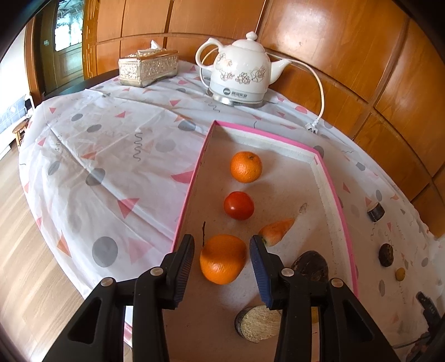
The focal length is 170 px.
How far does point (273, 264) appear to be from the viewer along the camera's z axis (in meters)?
0.08

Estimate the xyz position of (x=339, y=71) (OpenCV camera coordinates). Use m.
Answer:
(0.314, -0.326, 0.283)

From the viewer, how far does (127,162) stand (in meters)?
0.20

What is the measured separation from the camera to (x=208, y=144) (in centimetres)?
22.3

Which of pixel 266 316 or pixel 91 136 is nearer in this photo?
pixel 266 316

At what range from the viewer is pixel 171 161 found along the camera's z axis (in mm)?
213

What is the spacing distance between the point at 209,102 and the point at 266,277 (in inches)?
13.72

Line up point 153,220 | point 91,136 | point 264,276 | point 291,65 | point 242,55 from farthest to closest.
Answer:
point 291,65 > point 242,55 > point 91,136 > point 153,220 > point 264,276

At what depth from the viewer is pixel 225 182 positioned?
0.666 feet

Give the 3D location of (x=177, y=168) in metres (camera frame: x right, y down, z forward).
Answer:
(-0.056, -0.032, 0.208)

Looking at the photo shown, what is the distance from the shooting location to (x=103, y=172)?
0.18m

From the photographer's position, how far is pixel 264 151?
0.26 meters

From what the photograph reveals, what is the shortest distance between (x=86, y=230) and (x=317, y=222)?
272mm

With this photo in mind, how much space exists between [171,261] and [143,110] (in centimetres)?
30.5

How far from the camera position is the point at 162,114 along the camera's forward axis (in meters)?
0.27

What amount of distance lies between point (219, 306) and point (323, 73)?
0.54 metres

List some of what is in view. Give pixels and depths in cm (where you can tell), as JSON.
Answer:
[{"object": "pink-rimmed tray", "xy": [197, 171]}, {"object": "white floral kettle", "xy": [239, 75], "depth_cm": 30.3}, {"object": "red tomato", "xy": [239, 205], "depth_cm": 16.2}, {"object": "gold tissue box", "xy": [149, 68], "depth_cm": 34.6}, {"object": "dark fruit", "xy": [310, 266], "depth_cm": 12.7}]

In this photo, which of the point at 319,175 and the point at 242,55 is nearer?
the point at 319,175
